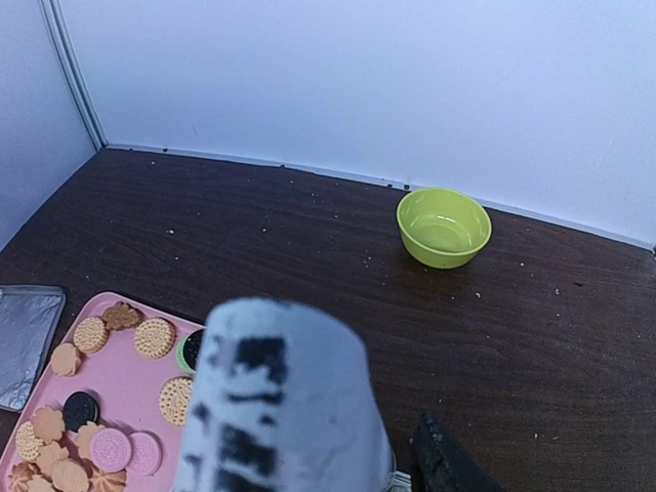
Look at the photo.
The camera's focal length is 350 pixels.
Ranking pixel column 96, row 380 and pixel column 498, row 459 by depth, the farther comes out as pixel column 96, row 380.
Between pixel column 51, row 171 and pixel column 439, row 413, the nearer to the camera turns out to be pixel column 439, row 413.
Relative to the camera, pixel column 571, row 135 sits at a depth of 38.3 cm.
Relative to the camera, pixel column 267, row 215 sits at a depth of 47.1 cm.
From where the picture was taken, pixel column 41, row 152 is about 53.4 cm away.
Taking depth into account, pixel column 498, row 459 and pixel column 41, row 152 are 90.2 cm apart.
